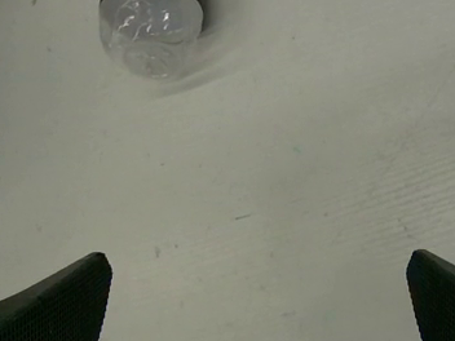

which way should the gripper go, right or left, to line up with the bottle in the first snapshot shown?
Left.
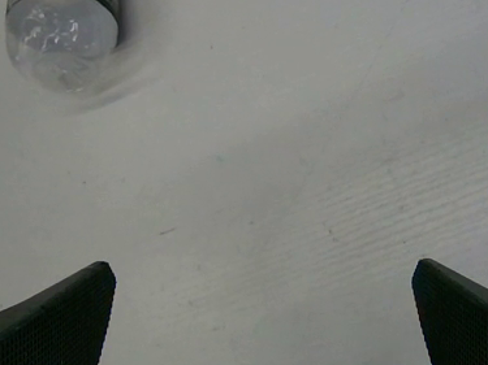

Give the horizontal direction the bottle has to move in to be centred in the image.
Right.
